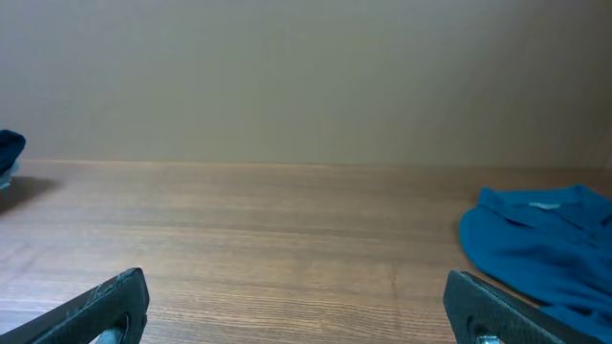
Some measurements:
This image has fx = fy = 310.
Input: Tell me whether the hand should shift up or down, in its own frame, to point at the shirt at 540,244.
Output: Down.
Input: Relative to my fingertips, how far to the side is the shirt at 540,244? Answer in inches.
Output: Right 11.0 inches.
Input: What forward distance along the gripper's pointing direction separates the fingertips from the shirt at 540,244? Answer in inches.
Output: Approximately 8.9 inches.
